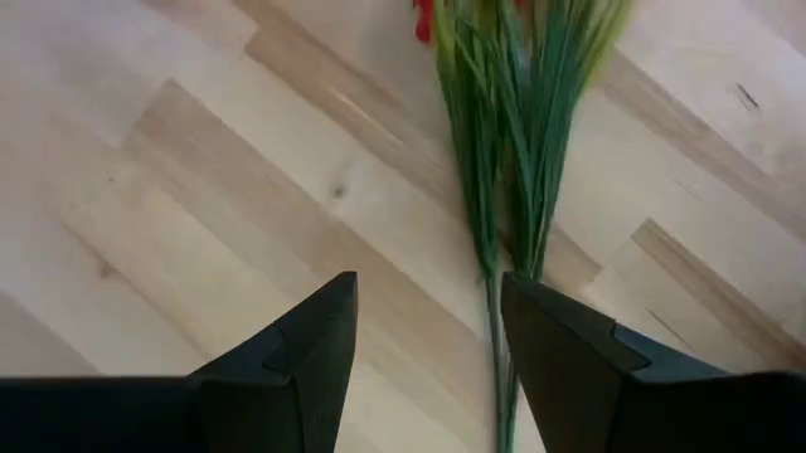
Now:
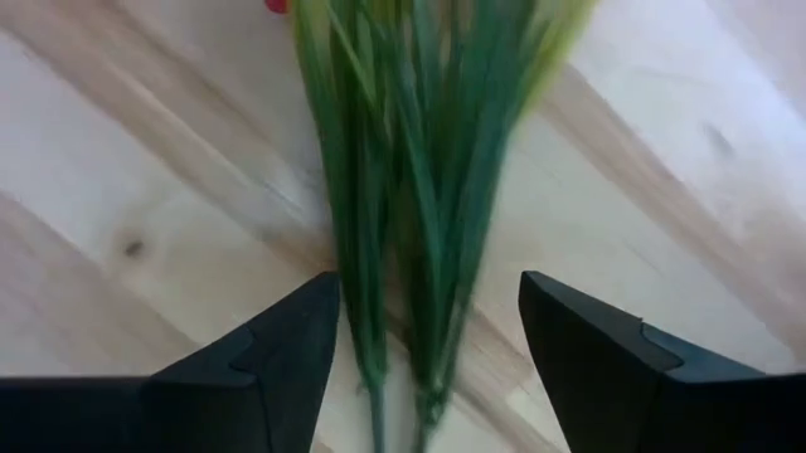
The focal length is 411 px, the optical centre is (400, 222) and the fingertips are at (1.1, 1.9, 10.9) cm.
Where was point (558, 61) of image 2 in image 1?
[608, 49]
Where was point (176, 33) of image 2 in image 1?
[359, 59]
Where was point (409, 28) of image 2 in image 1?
[505, 40]
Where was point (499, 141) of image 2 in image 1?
[568, 109]
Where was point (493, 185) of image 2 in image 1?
[565, 138]
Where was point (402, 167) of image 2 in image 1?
[504, 129]
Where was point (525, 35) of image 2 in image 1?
[583, 37]
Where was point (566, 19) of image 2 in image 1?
[613, 19]
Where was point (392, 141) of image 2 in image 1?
[496, 112]
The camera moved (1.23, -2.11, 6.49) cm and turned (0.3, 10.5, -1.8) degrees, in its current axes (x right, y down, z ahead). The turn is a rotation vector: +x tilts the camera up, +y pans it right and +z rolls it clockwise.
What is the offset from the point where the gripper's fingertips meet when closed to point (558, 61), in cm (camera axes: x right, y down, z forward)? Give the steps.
Same point in image 1: (608, 49)
Lens distortion: small, but the parallax is too slight for a reliable depth
Depth ≈ 11.2 cm
Right of the camera = (x - centre x) × depth / focal length = (558 - 400) × 11.2 / 411 = 4.3 cm
Down from the camera = (y - centre y) × depth / focal length = (61 - 222) × 11.2 / 411 = -4.4 cm
Offset = (right, down, depth) - fingertips = (4.3, -4.4, 11.2) - (1.1, 1.9, 10.9) = (3.2, -6.3, 0.3) cm
Between the fingers? no
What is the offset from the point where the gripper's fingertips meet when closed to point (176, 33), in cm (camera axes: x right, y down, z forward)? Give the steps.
Same point in image 1: (359, 59)
Lens distortion: small
With the camera's turn undone = (359, 59) rotated by (-0.3, -10.5, 1.8) degrees = (286, 53)
Disparity in x = 286 - 176 = 110 px
Pixels from centre = 286 - 400 = -114 px
Depth = (focal length × move right - pixels from centre × move ahead) / disparity = (411 × 1.23 - (-114) × 6.49) / 110 = (505.53 - (-739.86)) / 110 = 1245.39 / 110 = 11.3 cm
Right of the camera = (x - centre x) × depth / focal length = (176 - 400) × 11.3 / 411 = -6.2 cm
Down from the camera = (y - centre y) × depth / focal length = (33 - 222) × 11.3 / 411 = -5.2 cm
Offset = (right, down, depth) - fingertips = (-6.2, -5.2, 11.3) - (1.1, 1.9, 10.9) = (-7.3, -7.1, 0.4) cm
Between the fingers? no
